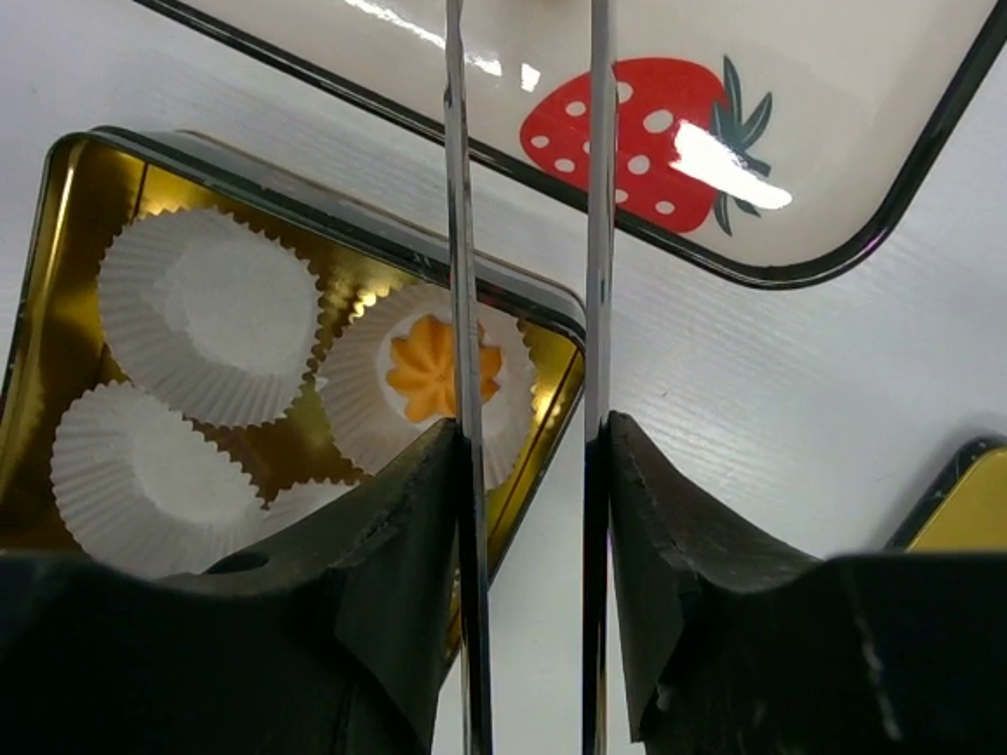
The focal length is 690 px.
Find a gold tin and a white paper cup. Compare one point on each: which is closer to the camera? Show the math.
Gold tin: pixel (110, 176), depth: about 20.6 cm
White paper cup: pixel (211, 310), depth: about 24.8 cm
Comparison: 20.6 < 24.8
Answer: gold tin
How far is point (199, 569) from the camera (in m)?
0.27
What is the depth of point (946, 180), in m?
0.24
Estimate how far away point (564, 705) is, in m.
0.31
